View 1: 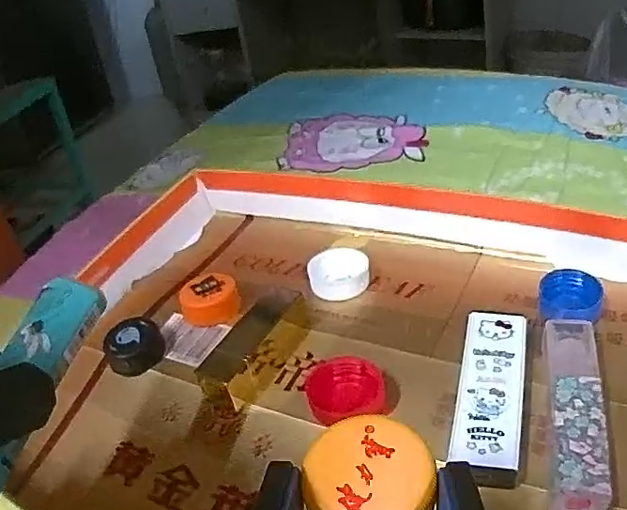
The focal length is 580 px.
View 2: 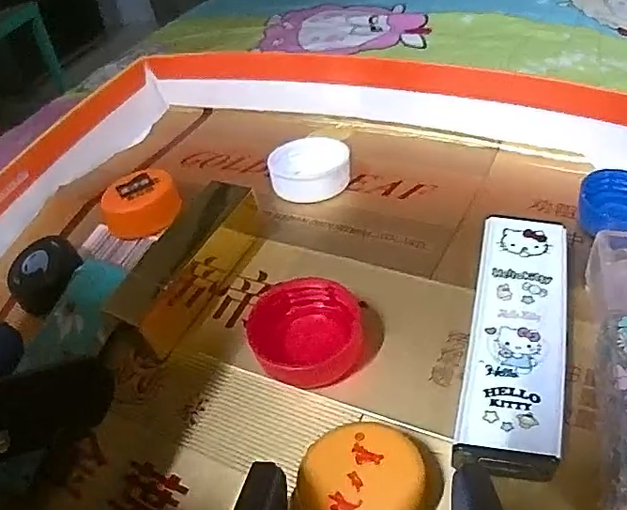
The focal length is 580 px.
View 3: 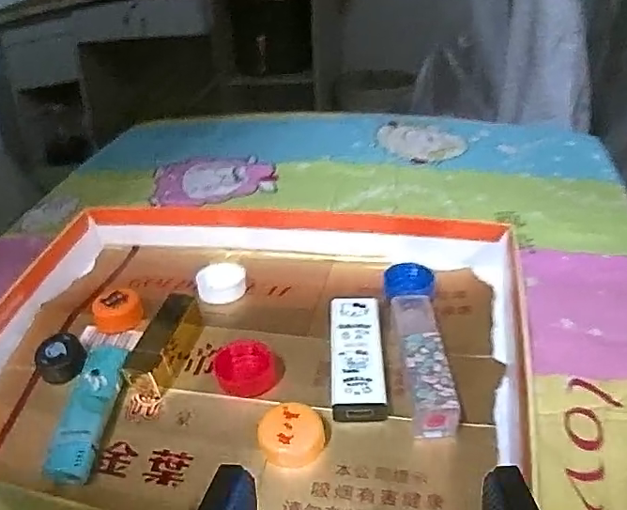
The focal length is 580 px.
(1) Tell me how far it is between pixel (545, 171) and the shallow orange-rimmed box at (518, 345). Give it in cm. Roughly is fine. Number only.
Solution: 28
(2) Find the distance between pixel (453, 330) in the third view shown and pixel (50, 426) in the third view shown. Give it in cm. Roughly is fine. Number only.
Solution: 22
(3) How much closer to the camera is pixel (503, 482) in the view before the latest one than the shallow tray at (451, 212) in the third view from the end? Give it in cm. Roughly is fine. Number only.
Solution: 17
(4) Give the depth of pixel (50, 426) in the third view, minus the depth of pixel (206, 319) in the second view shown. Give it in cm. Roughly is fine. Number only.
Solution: 10
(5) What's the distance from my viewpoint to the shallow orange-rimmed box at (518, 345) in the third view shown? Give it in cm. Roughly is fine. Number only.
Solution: 26
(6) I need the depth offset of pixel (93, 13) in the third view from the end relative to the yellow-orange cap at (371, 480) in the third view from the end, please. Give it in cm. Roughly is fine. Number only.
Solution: 251
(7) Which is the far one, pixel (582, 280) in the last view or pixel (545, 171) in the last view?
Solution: pixel (545, 171) in the last view
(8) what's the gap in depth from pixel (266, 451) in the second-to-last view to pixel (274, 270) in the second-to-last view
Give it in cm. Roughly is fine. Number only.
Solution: 4
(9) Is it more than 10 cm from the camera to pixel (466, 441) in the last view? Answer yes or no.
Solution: Yes
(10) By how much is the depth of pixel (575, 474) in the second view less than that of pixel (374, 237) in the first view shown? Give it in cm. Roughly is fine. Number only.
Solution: 21
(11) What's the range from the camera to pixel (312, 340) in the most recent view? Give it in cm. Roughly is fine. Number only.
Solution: 31
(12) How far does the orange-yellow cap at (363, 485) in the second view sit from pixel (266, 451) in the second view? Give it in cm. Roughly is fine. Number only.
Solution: 3
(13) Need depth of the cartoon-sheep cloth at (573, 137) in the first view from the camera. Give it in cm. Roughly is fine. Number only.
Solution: 39
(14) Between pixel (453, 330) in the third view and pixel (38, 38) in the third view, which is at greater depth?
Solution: pixel (38, 38) in the third view
